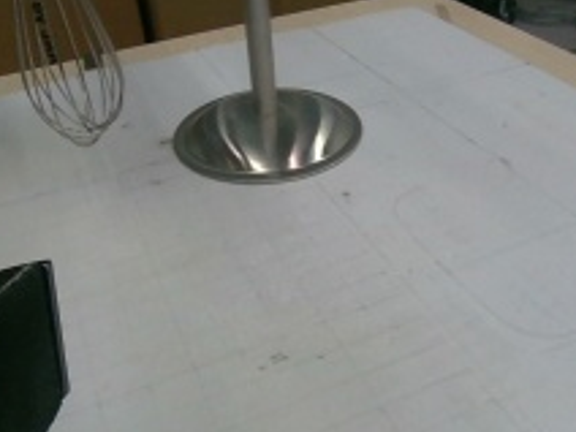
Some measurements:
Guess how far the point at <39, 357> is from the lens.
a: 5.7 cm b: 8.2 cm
b
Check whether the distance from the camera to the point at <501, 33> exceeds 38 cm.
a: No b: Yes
b
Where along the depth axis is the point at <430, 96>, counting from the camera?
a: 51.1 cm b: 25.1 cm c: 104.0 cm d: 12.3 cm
a
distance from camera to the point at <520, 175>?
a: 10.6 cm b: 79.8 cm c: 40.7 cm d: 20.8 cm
c
